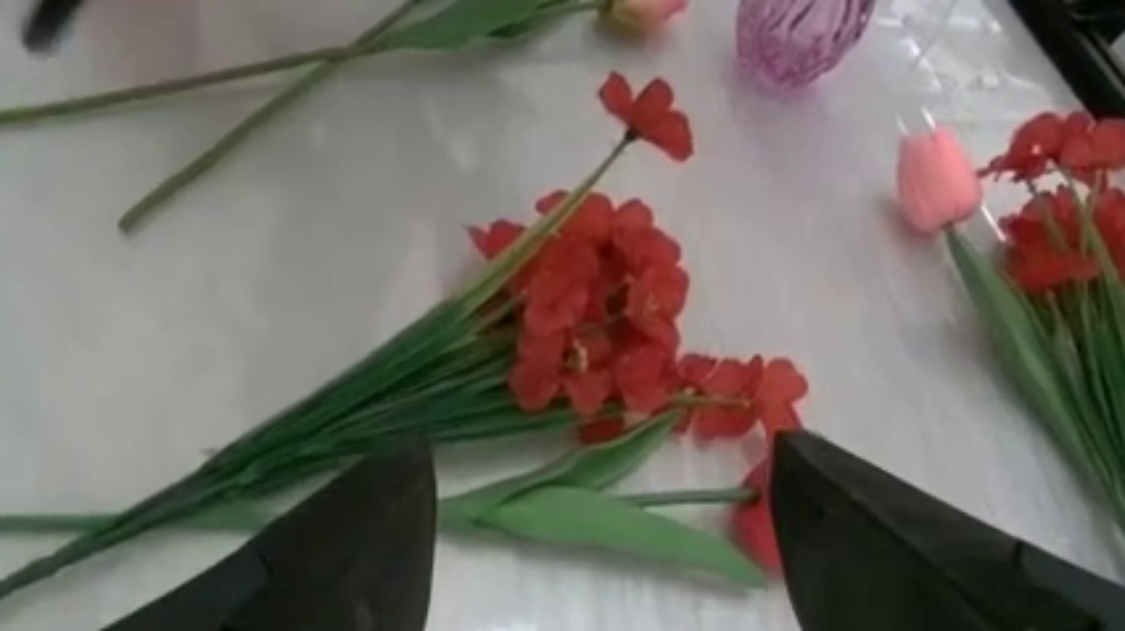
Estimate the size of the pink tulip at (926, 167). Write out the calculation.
Physical span ≈ 4.5 cm
Opposite edges: (911, 136), (955, 224)
Span in the image = √((955 − 911)² + (224 − 136)²) = 98 px
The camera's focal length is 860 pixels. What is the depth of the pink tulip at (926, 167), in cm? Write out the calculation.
Distance from the camera = focal length × physical span / span in the image = 860 × 4.5 / 98 = 39.5 cm
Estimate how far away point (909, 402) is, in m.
0.343
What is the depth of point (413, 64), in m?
0.388
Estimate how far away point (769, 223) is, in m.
0.383
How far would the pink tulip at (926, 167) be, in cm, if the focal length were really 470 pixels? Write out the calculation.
Distance from the camera = focal length × physical span / span in the image = 470 × 4.5 / 98 = 21.6 cm
